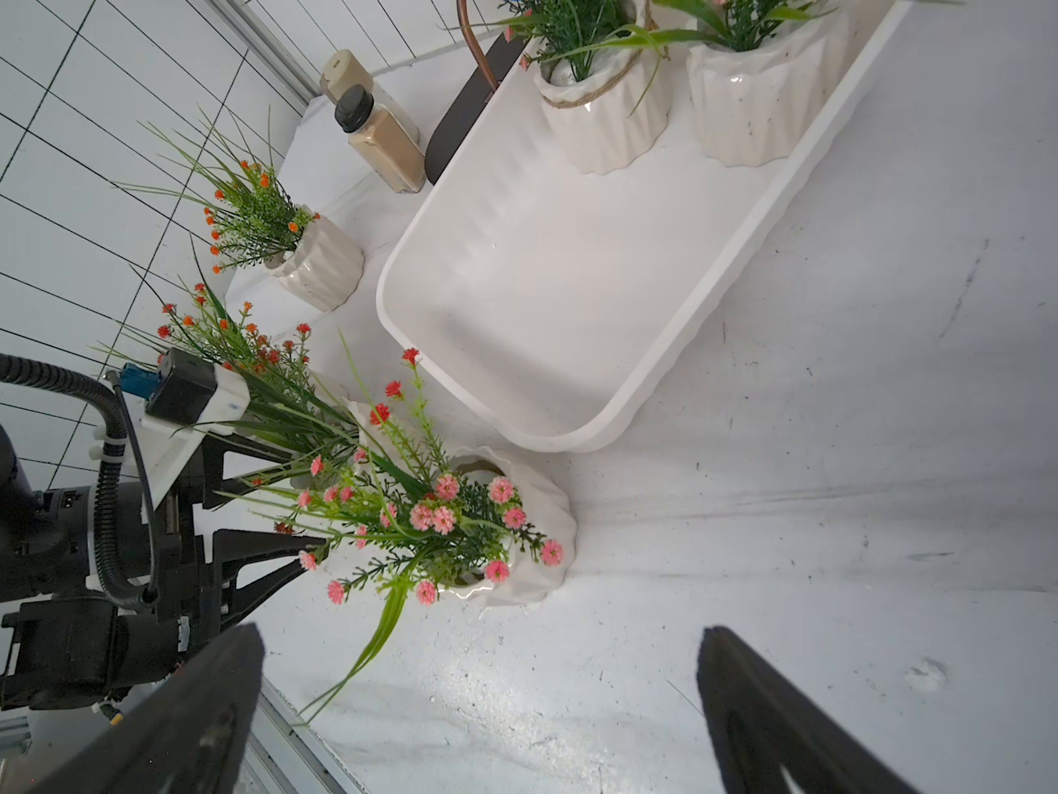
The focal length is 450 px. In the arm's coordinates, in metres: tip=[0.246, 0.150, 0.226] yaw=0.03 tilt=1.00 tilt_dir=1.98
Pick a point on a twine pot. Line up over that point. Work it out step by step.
Twine pot: pixel (608, 133)
Going straight down, the gripper lands at: (659, 631)
Gap right in the picture ≈ 0.022 m, ignoring height (the point only appears left of the landing spot because of the viewpoint)
Gap up in the picture ≈ 0.324 m
Picture right, in the arm's axes = (cos(yaw), sin(yaw)) = (cos(0.03), sin(0.03)) = (1.000, 0.030)
Picture up, in the arm's axes = (-sin(yaw), cos(yaw)) = (-0.030, 1.000)
Move = gap right × picture right + gap up × picture up = 0.022 × (1.000, 0.030) + 0.324 × (-0.030, 1.000) = (0.012, 0.325) m
Goal = tip + move = (0.246, 0.150) + (0.012, 0.325) = (0.258, 0.475) m
Length of the move = √(0.012² + 0.325²) = 0.325 m
Lined up already (within 0.02 m)? 0.325 ≥ 0.02, so no
